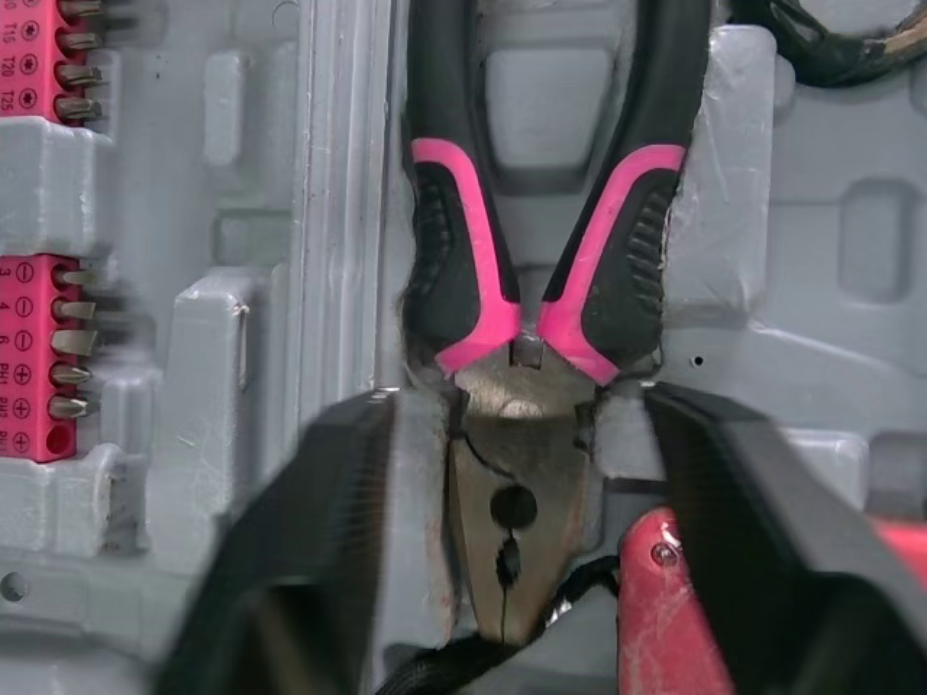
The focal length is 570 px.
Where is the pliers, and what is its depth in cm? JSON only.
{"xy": [519, 437], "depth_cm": 11.2}
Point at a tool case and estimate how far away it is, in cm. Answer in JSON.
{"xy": [233, 196], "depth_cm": 13.1}
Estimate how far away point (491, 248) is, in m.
0.106
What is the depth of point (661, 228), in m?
0.105
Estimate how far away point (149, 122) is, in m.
0.135
